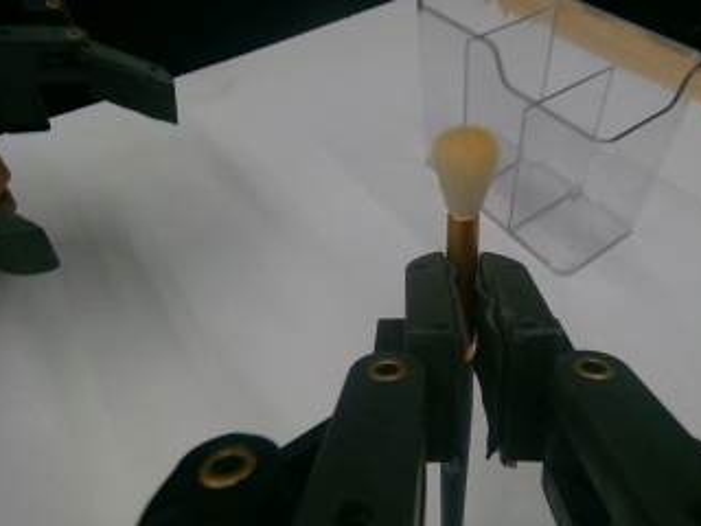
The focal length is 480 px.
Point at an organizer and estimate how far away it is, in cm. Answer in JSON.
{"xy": [546, 71], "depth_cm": 26.1}
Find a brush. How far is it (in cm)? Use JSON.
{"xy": [465, 150], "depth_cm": 8.2}
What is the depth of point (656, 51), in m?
0.209
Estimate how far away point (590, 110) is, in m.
0.238
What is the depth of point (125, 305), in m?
0.249
